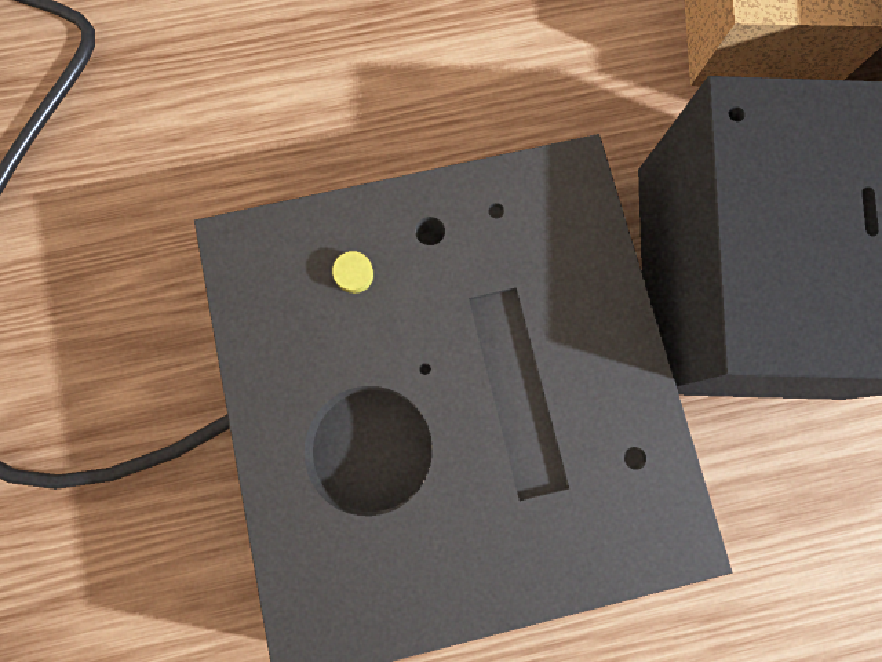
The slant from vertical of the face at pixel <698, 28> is 0°.
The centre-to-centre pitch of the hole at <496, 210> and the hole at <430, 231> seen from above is 2.8 centimetres.
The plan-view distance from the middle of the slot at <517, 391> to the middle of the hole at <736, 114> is 12.4 centimetres.
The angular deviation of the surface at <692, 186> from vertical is 0°.
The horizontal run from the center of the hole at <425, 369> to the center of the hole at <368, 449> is 3.7 centimetres.
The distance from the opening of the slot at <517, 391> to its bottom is 0.4 centimetres.
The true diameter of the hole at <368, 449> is 4.8 centimetres.
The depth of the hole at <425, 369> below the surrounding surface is 0.5 centimetres.
